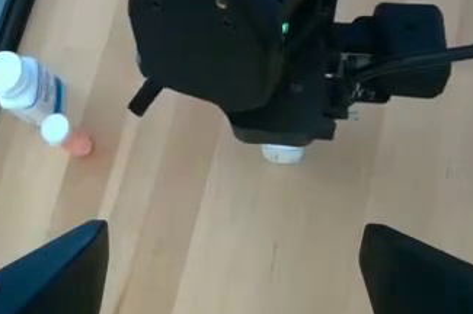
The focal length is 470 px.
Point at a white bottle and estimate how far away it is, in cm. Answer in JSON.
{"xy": [29, 90], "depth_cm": 42.3}
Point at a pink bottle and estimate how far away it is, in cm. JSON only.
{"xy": [61, 134], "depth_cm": 40.8}
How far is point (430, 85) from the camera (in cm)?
26.6
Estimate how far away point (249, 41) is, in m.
0.17
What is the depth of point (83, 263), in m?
0.09
